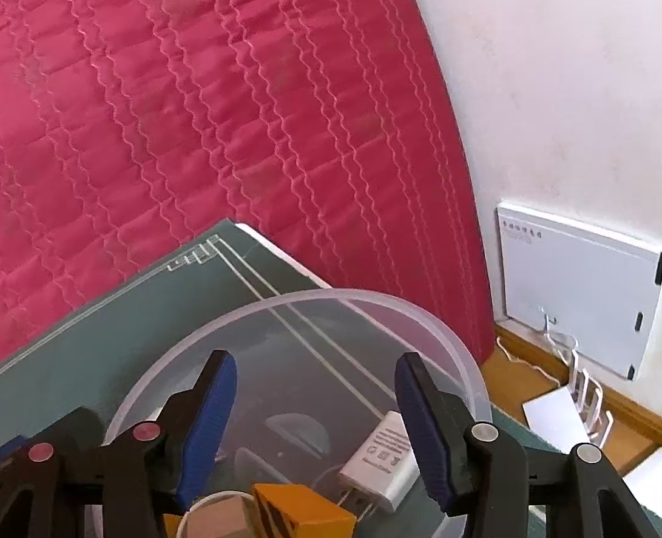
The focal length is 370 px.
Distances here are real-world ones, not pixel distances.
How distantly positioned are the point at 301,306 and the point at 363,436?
10.8 centimetres

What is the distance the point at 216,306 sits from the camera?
1.188ft

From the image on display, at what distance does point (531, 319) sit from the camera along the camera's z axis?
836 mm

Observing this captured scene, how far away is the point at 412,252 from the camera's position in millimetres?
739

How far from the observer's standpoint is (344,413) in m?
0.210

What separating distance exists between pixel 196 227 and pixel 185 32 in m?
0.297

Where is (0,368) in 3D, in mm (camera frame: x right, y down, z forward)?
(-503, 158, 392)

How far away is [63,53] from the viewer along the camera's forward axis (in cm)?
35.7

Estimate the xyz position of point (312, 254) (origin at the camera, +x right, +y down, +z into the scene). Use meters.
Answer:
(-0.030, -0.024, 0.627)

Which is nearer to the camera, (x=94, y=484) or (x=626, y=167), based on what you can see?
(x=94, y=484)

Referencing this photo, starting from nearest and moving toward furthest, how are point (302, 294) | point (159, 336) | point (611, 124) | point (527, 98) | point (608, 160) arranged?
1. point (302, 294)
2. point (159, 336)
3. point (611, 124)
4. point (608, 160)
5. point (527, 98)

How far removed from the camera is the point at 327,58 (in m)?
0.547

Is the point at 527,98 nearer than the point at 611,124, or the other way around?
the point at 611,124

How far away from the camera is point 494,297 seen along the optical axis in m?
0.933

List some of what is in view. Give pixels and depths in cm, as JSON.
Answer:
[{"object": "orange block", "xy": [306, 531], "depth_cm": 11.7}, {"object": "white panel", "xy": [579, 288], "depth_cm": 65.8}, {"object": "white charger plug", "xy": [382, 458], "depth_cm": 15.4}, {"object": "bowl", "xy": [458, 379], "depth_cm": 17.2}]

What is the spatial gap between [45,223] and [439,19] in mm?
779

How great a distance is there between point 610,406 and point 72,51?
125.4cm

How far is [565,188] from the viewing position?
60.4 cm
